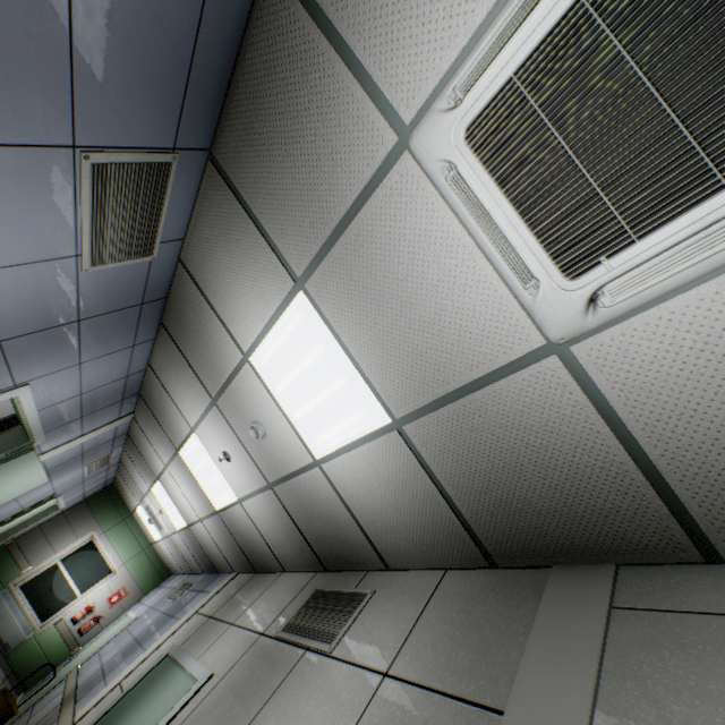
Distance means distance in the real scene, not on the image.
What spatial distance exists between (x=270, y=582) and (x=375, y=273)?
4.11 m

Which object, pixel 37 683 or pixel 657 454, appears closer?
pixel 657 454

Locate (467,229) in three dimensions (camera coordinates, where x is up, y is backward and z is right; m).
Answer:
(0.52, -1.41, 0.41)

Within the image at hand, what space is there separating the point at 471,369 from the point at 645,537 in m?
0.95

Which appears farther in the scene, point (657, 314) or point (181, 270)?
point (181, 270)

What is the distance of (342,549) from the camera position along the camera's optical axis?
3.13 m

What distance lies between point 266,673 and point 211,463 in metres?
2.35

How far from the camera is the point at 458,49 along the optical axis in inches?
47.9

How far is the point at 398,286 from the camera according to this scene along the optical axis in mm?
1729

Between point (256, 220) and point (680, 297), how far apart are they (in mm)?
2051

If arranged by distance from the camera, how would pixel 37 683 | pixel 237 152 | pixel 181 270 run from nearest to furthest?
pixel 237 152
pixel 181 270
pixel 37 683

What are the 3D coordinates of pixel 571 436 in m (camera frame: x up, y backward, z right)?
(-0.30, -1.49, 0.86)

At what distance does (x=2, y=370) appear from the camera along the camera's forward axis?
2863 mm

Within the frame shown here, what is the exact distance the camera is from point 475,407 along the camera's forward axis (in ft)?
5.66

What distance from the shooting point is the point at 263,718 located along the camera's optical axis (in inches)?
85.3

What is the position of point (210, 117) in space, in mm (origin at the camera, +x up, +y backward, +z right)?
(1366, -2020, -849)

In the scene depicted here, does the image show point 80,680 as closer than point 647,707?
No

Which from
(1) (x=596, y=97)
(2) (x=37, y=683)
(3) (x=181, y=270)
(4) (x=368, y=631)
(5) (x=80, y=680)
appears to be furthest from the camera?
(2) (x=37, y=683)

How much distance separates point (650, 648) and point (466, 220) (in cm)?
163

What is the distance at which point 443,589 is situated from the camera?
2.20m

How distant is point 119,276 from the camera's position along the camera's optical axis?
8.95 feet

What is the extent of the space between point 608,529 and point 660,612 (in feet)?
0.99

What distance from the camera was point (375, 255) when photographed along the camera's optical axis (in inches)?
68.6
